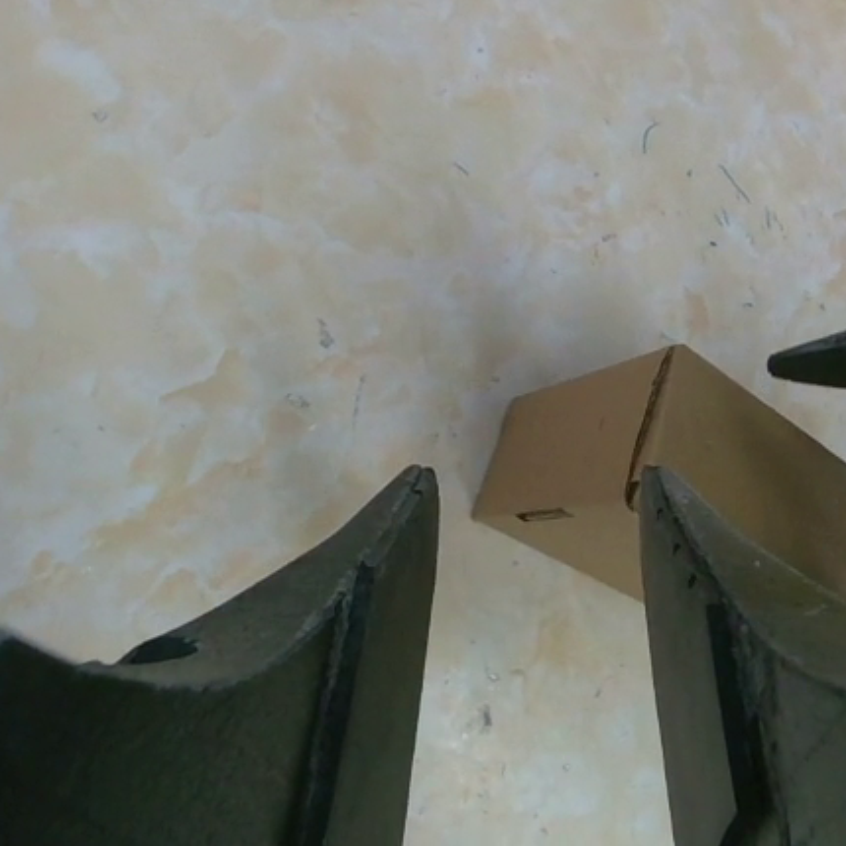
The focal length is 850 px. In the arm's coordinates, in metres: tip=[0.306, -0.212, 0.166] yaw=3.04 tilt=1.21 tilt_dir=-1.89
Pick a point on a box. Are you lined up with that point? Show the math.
Box: pixel (654, 412)
Going straight down, the gripper lands at: (308, 553)
Gap right in the picture ~ 0.073 m
Gap up in the picture ~ 0.036 m
Picture right, in the arm's axes = (cos(yaw), sin(yaw)) = (cos(3.04), sin(3.04)) = (-0.995, 0.101)
Picture up, in the arm's axes = (-sin(yaw), cos(yaw)) = (-0.101, -0.995)
Move = gap right * picture right + gap up * picture up = 0.073 * (-0.995, 0.101) + 0.036 * (-0.101, -0.995) = (-0.076, -0.028) m
Goal = tip + move = (0.306, -0.212) + (-0.076, -0.028) = (0.230, -0.240) m
Distance to move = sqrt((-0.076)**2 + (-0.028)**2) = 0.081 m
Lined up (within 0.02 m)? 0.081 >= 0.02, so no
